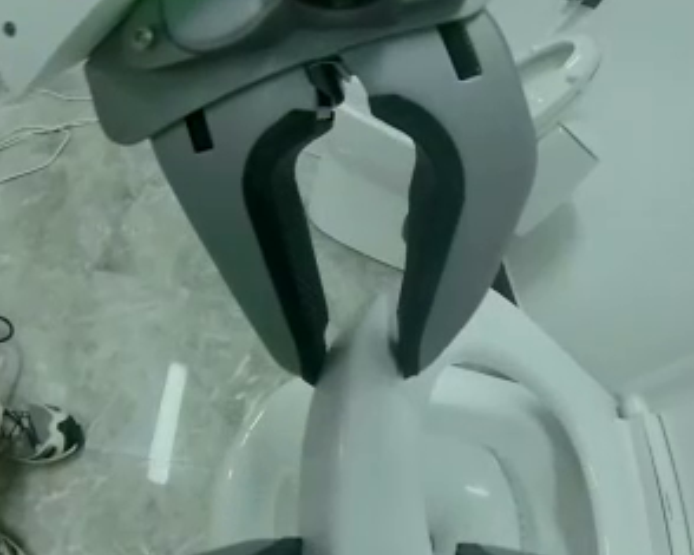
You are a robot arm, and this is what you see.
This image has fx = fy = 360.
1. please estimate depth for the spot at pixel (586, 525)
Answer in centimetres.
About 29.8 centimetres
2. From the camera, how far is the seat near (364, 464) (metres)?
About 0.101 metres
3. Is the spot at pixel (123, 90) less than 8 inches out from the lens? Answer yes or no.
Yes
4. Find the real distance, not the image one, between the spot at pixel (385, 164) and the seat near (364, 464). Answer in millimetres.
About 906 millimetres
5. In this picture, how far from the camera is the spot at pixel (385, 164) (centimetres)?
About 93.1 centimetres
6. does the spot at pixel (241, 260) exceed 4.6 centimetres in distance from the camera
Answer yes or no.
Yes
